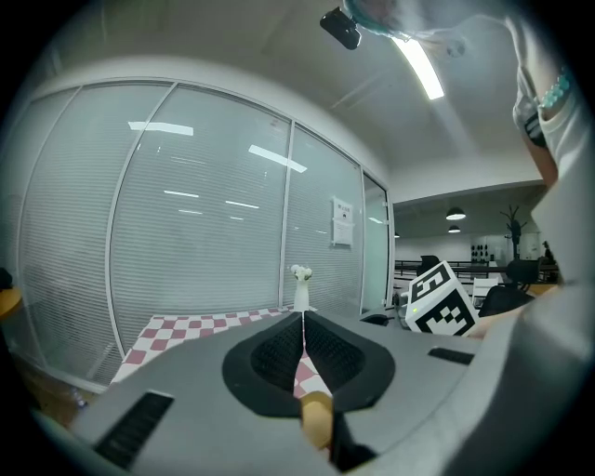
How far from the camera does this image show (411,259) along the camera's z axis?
187.57 inches

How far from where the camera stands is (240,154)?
858mm

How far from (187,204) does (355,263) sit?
160.6 centimetres

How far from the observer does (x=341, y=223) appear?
139.8 cm

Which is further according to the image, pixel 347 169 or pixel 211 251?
pixel 347 169

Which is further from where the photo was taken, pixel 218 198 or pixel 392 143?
pixel 392 143

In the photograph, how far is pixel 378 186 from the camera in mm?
2102

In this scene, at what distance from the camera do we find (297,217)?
109.8 cm

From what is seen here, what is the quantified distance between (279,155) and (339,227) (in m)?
0.869

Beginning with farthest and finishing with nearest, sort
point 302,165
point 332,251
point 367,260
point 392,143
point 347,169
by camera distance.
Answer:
point 392,143
point 367,260
point 347,169
point 332,251
point 302,165

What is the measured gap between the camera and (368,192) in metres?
1.866

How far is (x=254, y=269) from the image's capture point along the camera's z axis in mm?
881

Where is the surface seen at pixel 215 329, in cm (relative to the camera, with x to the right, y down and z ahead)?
(-39.8, 43.2, 54.2)

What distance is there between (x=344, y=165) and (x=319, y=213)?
2.596 feet

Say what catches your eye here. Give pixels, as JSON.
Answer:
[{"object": "container", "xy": [316, 418]}]

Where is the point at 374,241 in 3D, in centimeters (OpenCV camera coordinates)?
(107.7, 3.0, 186.1)

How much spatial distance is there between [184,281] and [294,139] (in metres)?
1.383

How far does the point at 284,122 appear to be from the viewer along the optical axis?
3.565 feet
